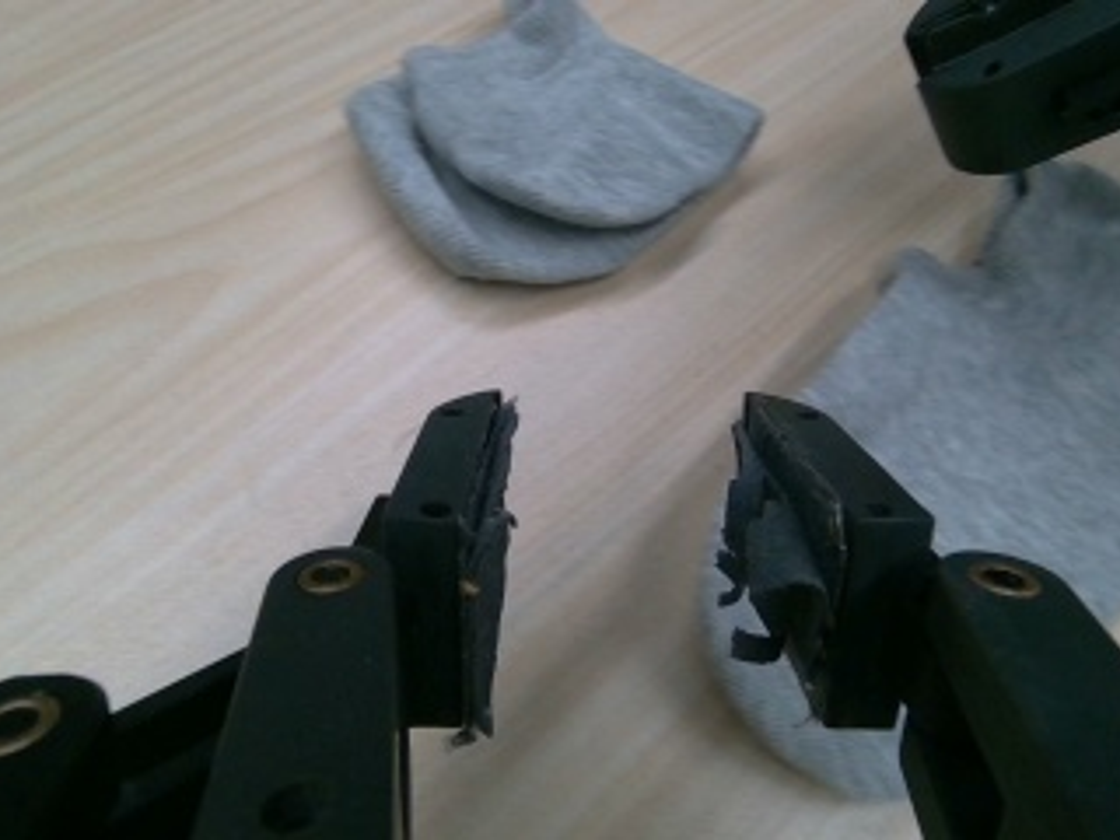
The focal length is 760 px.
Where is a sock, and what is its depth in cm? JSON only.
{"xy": [579, 131], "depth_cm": 17.6}
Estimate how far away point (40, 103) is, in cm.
18.9
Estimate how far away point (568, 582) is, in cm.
14.1
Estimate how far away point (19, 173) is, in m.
0.177
